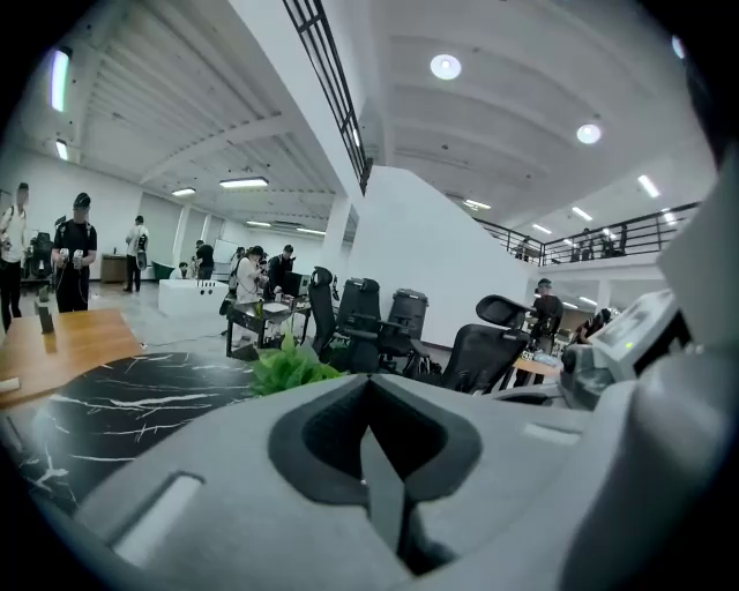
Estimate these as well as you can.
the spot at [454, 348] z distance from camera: 80.7 cm
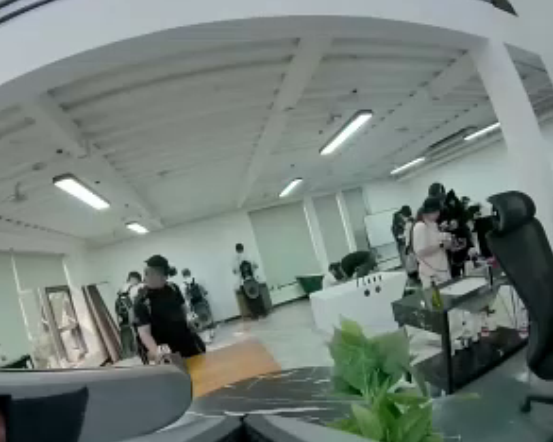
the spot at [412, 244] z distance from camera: 280.5 cm
